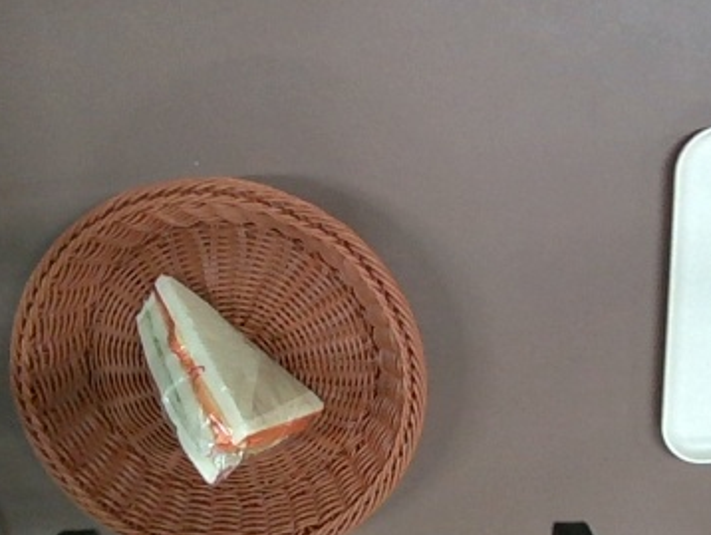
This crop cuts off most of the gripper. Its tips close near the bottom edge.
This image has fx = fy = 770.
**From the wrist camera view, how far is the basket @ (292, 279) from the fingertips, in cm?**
41 centimeters

